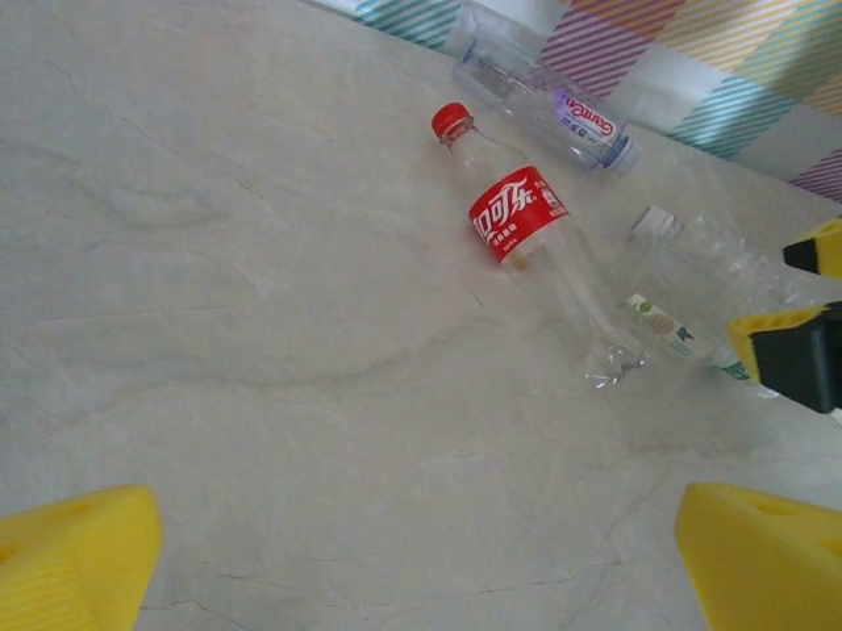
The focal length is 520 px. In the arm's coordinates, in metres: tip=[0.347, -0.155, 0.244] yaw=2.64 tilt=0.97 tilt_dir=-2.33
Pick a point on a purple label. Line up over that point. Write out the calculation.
Purple label: pixel (584, 118)
Going straight down, the gripper lands at: (276, 555)
Error right in the image: about 0.209 m
Error up in the image: about 0.334 m
Image right, in the arm's axes = (cos(yaw), sin(yaw)) = (cos(2.64), sin(2.64)) = (-0.877, 0.481)
Image up, in the arm's axes = (-sin(yaw), cos(yaw)) = (-0.481, -0.877)
Move = error right * image right + error up * image up = 0.209 * (-0.877, 0.481) + 0.334 * (-0.481, -0.877) = (-0.344, -0.192) m
Target = tip + move = (0.347, -0.155) + (-0.344, -0.192) = (0.003, -0.347) m
Distance to move = sqrt((-0.344)^2 + (-0.192)^2) = 0.394 m
Lined up already (within 0.02 m)? 0.394 >= 0.02, so no
